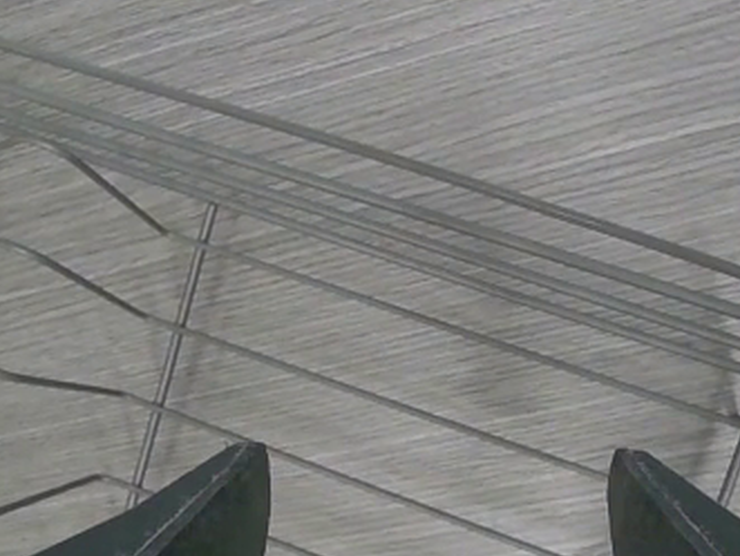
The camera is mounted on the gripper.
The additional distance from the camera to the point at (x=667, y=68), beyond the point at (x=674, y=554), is 189 millimeters.
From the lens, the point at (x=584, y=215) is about 295 millimeters away.
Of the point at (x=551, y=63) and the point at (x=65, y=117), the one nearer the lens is the point at (x=551, y=63).
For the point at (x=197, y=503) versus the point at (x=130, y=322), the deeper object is the point at (x=130, y=322).
